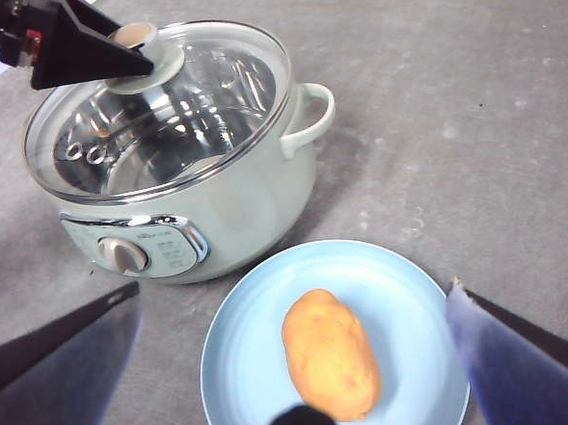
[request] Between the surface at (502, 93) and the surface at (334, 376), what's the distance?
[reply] 38.3 cm.
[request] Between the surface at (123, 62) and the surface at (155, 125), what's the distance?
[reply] 14.4 cm.
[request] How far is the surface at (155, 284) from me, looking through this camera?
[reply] 43.0 cm.
